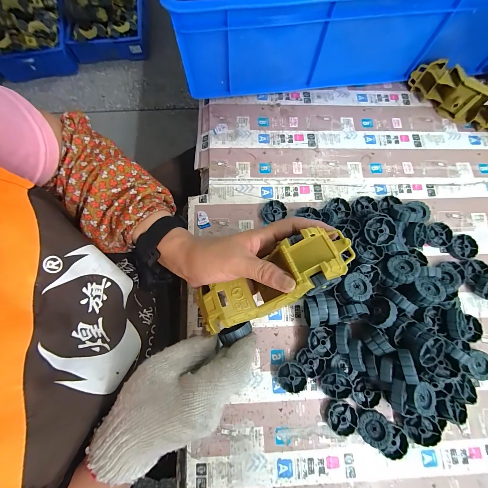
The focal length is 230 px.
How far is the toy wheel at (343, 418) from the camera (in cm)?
30.9
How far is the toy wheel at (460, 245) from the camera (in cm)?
36.3
